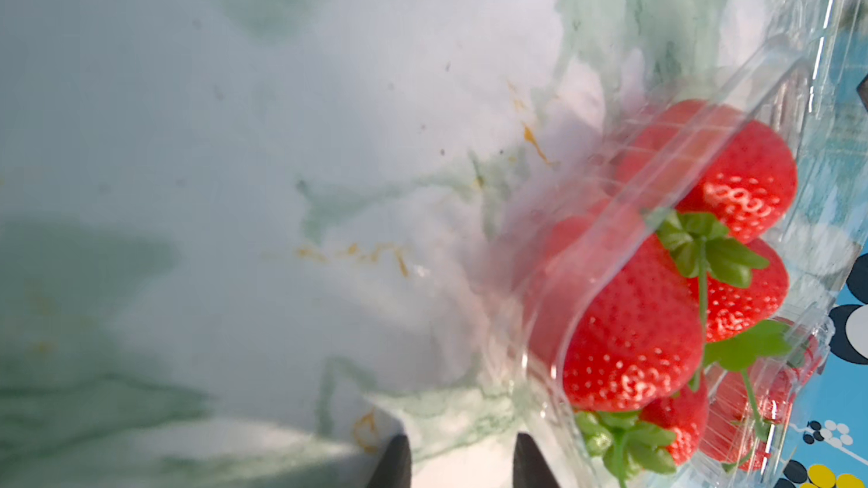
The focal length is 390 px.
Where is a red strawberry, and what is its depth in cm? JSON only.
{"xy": [747, 188], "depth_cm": 10.6}
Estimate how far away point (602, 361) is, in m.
0.09
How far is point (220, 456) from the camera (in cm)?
7.0
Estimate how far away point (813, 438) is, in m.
0.59
